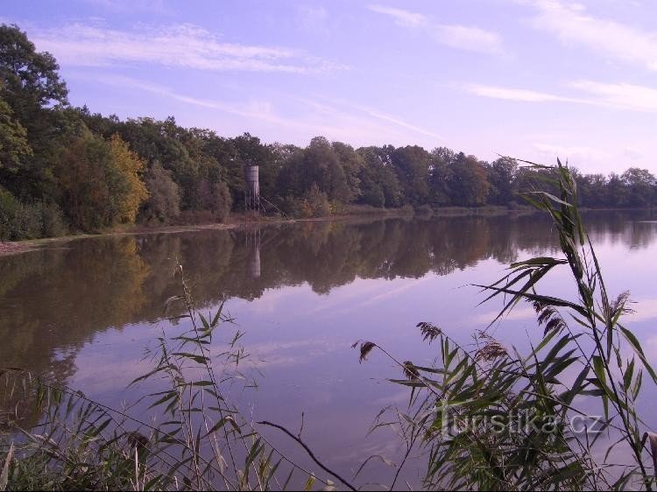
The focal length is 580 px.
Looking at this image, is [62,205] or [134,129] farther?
[134,129]

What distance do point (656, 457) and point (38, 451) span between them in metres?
3.02

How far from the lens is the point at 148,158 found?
130ft

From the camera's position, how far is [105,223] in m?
32.2

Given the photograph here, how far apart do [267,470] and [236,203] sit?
4758cm

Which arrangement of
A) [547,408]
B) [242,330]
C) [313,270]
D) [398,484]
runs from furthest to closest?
1. [313,270]
2. [242,330]
3. [398,484]
4. [547,408]

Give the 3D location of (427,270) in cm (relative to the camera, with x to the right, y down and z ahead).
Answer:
(293, 71, 1694)

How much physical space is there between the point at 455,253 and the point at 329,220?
1200 inches

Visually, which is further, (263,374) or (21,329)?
(21,329)

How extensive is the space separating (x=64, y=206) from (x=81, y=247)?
7.13 metres

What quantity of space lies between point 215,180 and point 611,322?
144ft

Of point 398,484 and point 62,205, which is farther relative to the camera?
point 62,205

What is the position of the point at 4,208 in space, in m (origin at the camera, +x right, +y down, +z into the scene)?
(-13.11, -1.51, 23.31)

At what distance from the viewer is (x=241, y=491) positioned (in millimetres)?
2041

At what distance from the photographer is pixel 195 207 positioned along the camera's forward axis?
138ft

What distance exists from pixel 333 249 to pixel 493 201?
56.7 m

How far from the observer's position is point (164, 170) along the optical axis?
128ft

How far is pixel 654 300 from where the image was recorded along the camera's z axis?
37.2ft

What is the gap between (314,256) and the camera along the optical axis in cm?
2173

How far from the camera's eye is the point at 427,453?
4.55 m

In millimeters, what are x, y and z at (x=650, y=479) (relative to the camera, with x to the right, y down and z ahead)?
(1320, 957, 2359)

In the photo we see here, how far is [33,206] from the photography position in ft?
85.5

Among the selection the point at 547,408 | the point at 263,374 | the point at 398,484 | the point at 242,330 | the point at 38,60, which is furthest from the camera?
the point at 38,60
